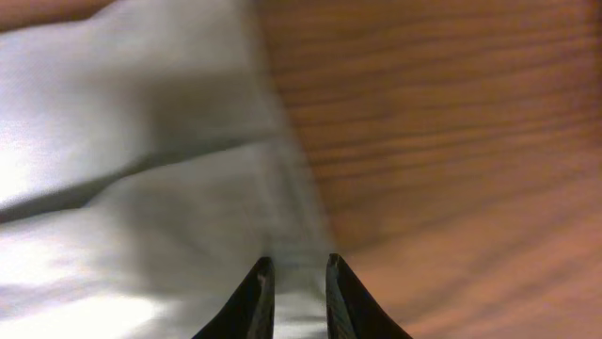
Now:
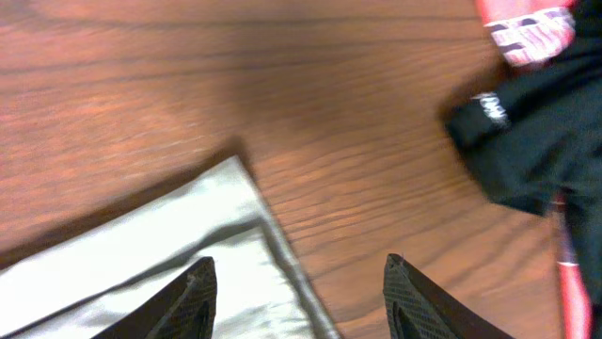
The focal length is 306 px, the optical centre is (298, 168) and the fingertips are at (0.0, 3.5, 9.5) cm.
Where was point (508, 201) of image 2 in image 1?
out of view
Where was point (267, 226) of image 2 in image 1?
[277, 143]
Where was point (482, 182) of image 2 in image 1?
out of view
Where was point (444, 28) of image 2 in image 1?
out of view
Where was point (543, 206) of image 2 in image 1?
out of view
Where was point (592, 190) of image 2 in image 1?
out of view
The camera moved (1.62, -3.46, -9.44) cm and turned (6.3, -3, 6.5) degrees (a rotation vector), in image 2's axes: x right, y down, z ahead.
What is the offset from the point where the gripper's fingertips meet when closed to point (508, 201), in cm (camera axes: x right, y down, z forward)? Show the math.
Same point in image 1: out of view, so can't triangulate
Depth by eye ≈ 22.2 cm
Right of the camera ≈ 15.4 cm
Down from the camera ≈ 2.4 cm
Offset = (right, down, depth) - fingertips = (15.4, 2.4, 22.2) - (0.0, 3.5, 9.5) = (15.4, -1.1, 12.7) cm
Would closing now pinch that exact spot? no
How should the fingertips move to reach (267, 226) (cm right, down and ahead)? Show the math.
Same point in image 1: (277, 143)
Lens distortion: small
With the camera's turn undone = (277, 143) rotated by (-6.3, 3, -6.5) degrees = (292, 178)
Disparity in y = 178 - 226 = -48 px
Pixels from centre = 178 - 168 = 10 px
Depth = (focal length · move down - pixels from centre · move ahead) / disparity = (306 · (-3.46) - 10 · (-9.44)) / (-48) = (-1058.76 - (-94.4)) / (-48) = -964.36 / (-48) = 20.1 cm
Right of the camera = (x - centre x) · depth / focal length = (267 - 298) · 20.1 / 306 = -2.0 cm
Down from the camera = (y - centre y) · depth / focal length = (226 - 168) · 20.1 / 306 = 3.8 cm
Offset = (right, down, depth) - fingertips = (-2.0, 3.8, 20.1) - (0.0, 3.5, 9.5) = (-2.0, 0.3, 10.6) cm
Would closing now pinch that exact spot? no
